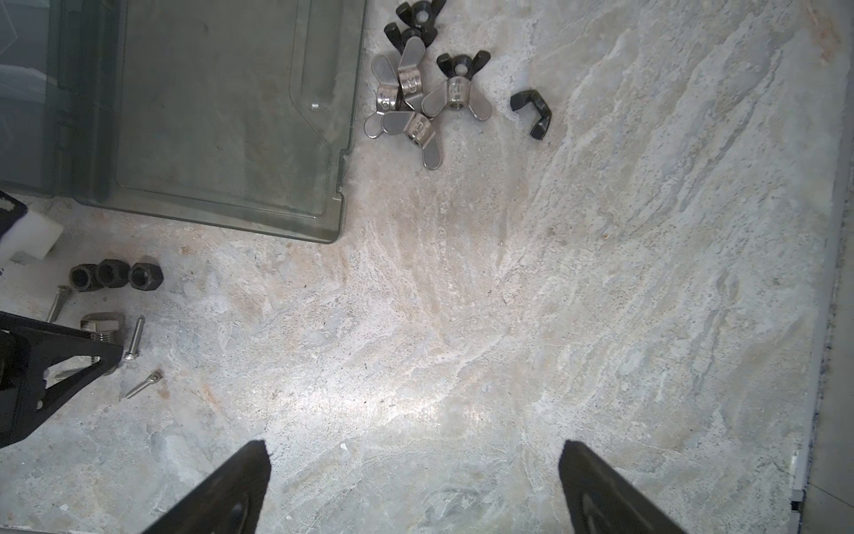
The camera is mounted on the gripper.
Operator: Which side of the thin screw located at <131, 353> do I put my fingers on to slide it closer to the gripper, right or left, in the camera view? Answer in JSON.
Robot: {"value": "left"}
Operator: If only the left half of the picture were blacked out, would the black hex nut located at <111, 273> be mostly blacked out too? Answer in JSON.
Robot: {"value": "yes"}
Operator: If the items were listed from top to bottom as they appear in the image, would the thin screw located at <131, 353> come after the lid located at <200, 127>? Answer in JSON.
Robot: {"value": "yes"}
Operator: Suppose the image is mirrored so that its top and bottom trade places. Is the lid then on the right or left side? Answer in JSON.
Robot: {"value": "left"}
